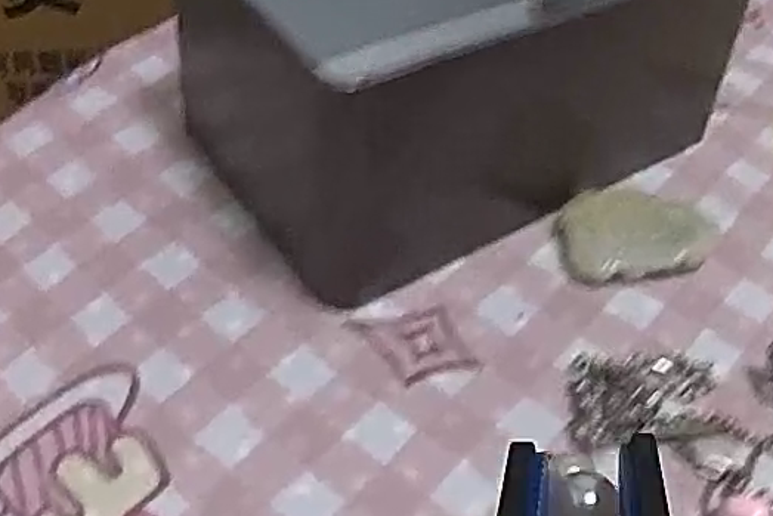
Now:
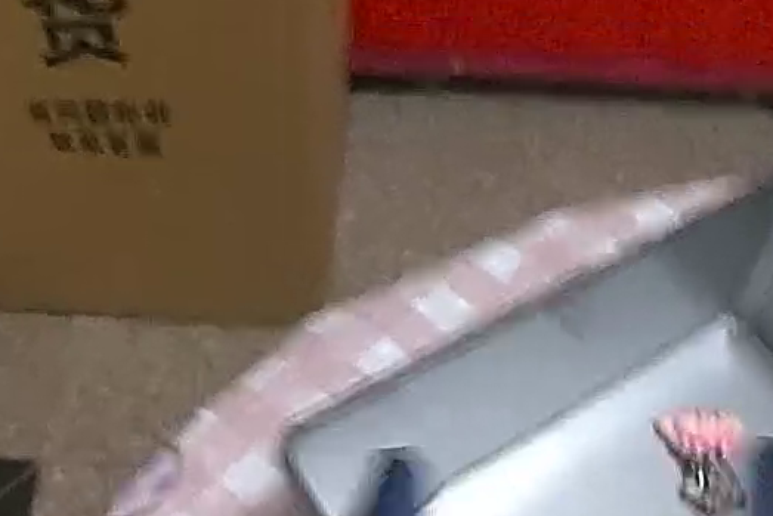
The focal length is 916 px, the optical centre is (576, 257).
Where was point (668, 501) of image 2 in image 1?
hidden
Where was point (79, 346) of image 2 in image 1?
hidden
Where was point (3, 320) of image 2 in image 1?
out of view
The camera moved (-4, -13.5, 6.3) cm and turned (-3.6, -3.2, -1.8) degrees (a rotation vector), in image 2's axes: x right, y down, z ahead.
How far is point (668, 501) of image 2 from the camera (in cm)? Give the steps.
In image 1: hidden, so can't triangulate
Estimated depth ≈ 22.4 cm
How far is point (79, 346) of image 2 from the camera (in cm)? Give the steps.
In image 1: hidden, so can't triangulate
Estimated depth ≈ 97.8 cm
